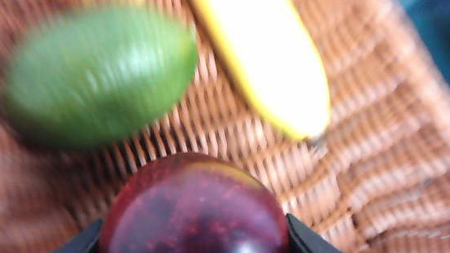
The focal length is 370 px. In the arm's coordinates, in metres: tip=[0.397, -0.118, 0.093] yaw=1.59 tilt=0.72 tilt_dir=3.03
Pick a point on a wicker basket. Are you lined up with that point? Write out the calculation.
Wicker basket: at (385, 146)
Where the gripper would land, going straight down: (198, 227)
Gap right in the picture ~ 0.089 m
Gap up in the picture ~ 0.039 m
Picture right, in the arm's axes = (cos(yaw), sin(yaw)) = (cos(1.59), sin(1.59)) = (-0.019, 1.000)
Picture up, in the arm's axes = (-sin(yaw), cos(yaw)) = (-1.000, -0.019)
Move = gap right * picture right + gap up * picture up = 0.089 * (-0.019, 1.000) + 0.039 * (-1.000, -0.019) = (-0.041, 0.088) m
Goal = tip + move = (0.397, -0.118) + (-0.041, 0.088) = (0.356, -0.030) m
Length of the move = sqrt((-0.041)**2 + 0.088**2) = 0.097 m
Lined up (within 0.02 m)? 0.097 >= 0.02, so no
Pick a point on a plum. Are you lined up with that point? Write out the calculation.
Plum: at (194, 244)
Where the gripper would land, going straight down: (198, 227)
Gap right in the picture ~ -0.004 m
Gap up in the picture ~ -0.008 m
Picture right, in the arm's axes = (cos(yaw), sin(yaw)) = (cos(1.59), sin(1.59)) = (-0.019, 1.000)
Picture up, in the arm's axes = (-sin(yaw), cos(yaw)) = (-1.000, -0.019)
Move = gap right * picture right + gap up * picture up = -0.004 * (-0.019, 1.000) + (-0.008) * (-1.000, -0.019) = (0.008, -0.004) m
Goal = tip + move = (0.397, -0.118) + (0.008, -0.004) = (0.405, -0.122) m
Length of the move = sqrt(0.008**2 + (-0.004)**2) = 0.009 m
Lined up (within 0.02 m)? 0.009 < 0.02, so yes
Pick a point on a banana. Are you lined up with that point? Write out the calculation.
Banana: at (255, 41)
Where the gripper would land, going straight down: (198, 227)
Gap right in the picture ~ 0.029 m
Gap up in the picture ~ 0.084 m
Picture right, in the arm's axes = (cos(yaw), sin(yaw)) = (cos(1.59), sin(1.59)) = (-0.019, 1.000)
Picture up, in the arm's axes = (-sin(yaw), cos(yaw)) = (-1.000, -0.019)
Move = gap right * picture right + gap up * picture up = 0.029 * (-0.019, 1.000) + 0.084 * (-1.000, -0.019) = (-0.085, 0.027) m
Goal = tip + move = (0.397, -0.118) + (-0.085, 0.027) = (0.312, -0.091) m
Length of the move = sqrt((-0.085)**2 + 0.027**2) = 0.089 m
Lined up (within 0.02 m)? 0.089 >= 0.02, so no
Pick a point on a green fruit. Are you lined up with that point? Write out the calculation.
Green fruit: at (100, 73)
Where the gripper would land, going straight down: (198, 227)
Gap right in the picture ~ -0.036 m
Gap up in the picture ~ 0.057 m
Picture right, in the arm's axes = (cos(yaw), sin(yaw)) = (cos(1.59), sin(1.59)) = (-0.019, 1.000)
Picture up, in the arm's axes = (-sin(yaw), cos(yaw)) = (-1.000, -0.019)
Move = gap right * picture right + gap up * picture up = -0.036 * (-0.019, 1.000) + 0.057 * (-1.000, -0.019) = (-0.056, -0.037) m
Goal = tip + move = (0.397, -0.118) + (-0.056, -0.037) = (0.341, -0.155) m
Length of the move = sqrt((-0.056)**2 + (-0.037)**2) = 0.067 m
Lined up (within 0.02 m)? 0.067 >= 0.02, so no
